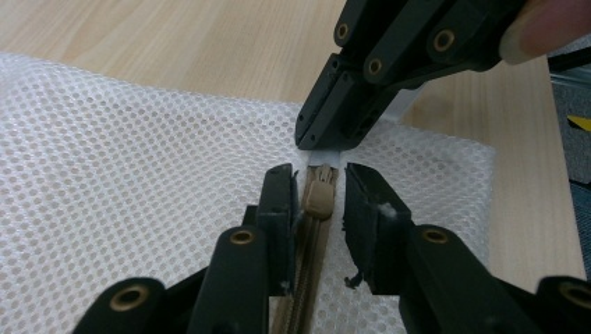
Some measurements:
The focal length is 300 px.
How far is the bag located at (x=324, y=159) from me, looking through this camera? ~13 cm
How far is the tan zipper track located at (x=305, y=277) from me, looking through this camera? ~11 cm
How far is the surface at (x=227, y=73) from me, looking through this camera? ~16 cm
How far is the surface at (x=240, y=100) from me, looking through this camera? ~14 cm
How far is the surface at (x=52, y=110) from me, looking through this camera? ~13 cm
